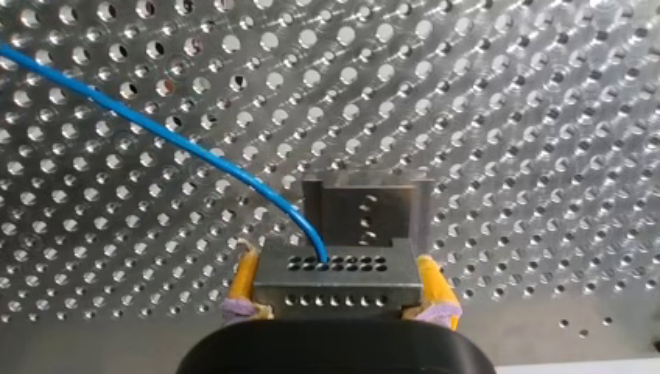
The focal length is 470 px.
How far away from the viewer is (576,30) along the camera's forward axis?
24.1 cm

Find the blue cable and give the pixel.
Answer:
(156, 130)

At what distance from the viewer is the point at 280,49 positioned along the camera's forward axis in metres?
0.25

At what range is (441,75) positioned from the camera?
9.93 inches

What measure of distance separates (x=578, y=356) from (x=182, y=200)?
0.976 ft

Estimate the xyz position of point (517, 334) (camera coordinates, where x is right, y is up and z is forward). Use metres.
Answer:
(0.131, -0.094, 0.332)

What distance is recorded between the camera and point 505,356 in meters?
0.34

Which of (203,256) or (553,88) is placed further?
(203,256)

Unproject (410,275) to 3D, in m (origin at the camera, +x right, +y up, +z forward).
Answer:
(0.020, -0.019, 0.117)

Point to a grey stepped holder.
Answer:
[366,206]

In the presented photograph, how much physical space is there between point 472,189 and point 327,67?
0.370 ft

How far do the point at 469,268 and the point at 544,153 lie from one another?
0.09 metres

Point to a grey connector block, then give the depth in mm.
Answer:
(337,275), 117 mm

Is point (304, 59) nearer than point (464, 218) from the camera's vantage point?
Yes

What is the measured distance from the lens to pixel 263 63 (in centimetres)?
25.0

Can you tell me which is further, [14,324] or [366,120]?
[14,324]

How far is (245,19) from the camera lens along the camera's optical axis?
24.1cm

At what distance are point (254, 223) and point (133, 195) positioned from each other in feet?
0.25

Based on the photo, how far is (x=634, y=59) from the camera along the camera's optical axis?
0.25 meters

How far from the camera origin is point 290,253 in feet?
0.41
